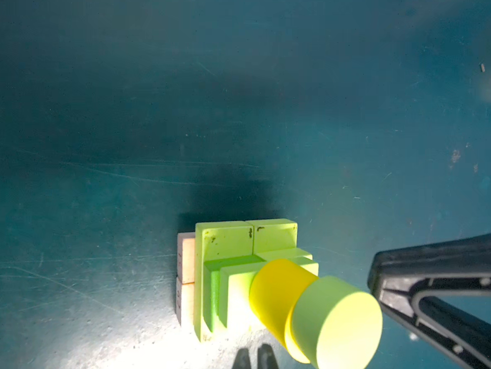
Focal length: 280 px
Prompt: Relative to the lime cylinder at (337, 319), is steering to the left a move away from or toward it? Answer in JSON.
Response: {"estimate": "away from"}

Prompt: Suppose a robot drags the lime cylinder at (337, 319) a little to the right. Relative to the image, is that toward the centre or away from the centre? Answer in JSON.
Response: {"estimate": "away from the centre"}

